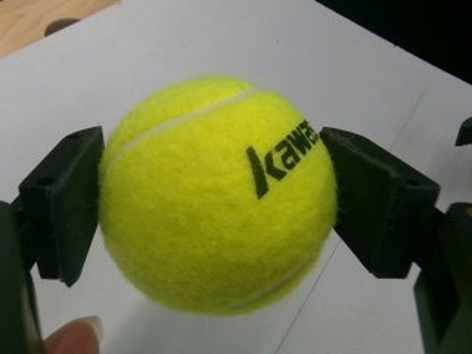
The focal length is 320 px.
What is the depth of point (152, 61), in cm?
29.4
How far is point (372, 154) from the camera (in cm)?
8.9
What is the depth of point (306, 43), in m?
0.346
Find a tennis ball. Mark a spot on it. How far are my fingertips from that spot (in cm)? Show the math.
Where the fingertips would meet: at (204, 163), depth ≈ 10.8 cm
Tennis ball: at (217, 179), depth ≈ 7.6 cm
Ahead = object depth − fingertip depth = 7.6 − 10.8 = -3.2 cm
Right of the fingertips ≈ 0.2 cm
Down from the fingertips ≈ 0.5 cm
Straight-line distance = √(ahead² + right² + down²) = √((-3.2)² + 0.2² + 0.5²) = 3.2 cm
